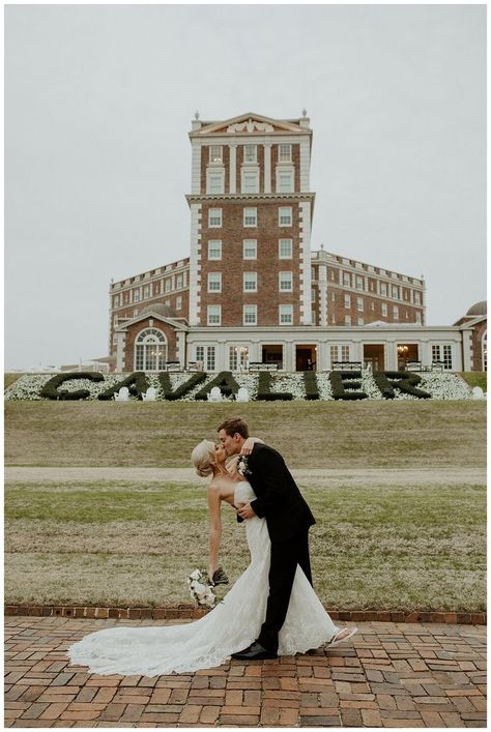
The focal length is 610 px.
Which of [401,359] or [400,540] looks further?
[401,359]

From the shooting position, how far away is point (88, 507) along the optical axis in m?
11.2

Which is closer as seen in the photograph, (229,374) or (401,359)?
(229,374)

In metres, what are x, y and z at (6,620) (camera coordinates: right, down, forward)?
(-2.47, 2.64, 6.36)

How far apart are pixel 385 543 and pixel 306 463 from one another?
11.7 m

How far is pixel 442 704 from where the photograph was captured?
436 centimetres

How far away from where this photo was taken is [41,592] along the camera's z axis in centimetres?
690

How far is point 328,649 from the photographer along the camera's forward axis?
549cm

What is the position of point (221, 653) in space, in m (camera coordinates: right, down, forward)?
(-0.20, 2.40, 5.13)

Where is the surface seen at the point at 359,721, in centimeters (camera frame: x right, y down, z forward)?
(77, 238, 412)

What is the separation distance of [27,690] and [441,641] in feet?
11.9

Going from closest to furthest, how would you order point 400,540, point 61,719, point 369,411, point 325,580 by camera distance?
point 61,719, point 325,580, point 400,540, point 369,411

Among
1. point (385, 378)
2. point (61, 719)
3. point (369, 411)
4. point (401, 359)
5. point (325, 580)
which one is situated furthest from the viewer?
point (401, 359)

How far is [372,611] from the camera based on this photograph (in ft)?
21.0

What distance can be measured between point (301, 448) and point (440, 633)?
53.6 feet

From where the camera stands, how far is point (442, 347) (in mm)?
43031

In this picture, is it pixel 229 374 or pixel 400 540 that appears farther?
pixel 229 374

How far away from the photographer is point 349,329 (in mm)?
43406

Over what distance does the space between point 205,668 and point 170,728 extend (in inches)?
37.9

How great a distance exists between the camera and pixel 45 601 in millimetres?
6680

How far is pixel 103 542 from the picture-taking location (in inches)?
358

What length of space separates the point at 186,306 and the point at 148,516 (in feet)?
224

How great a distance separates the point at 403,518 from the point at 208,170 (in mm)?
41916
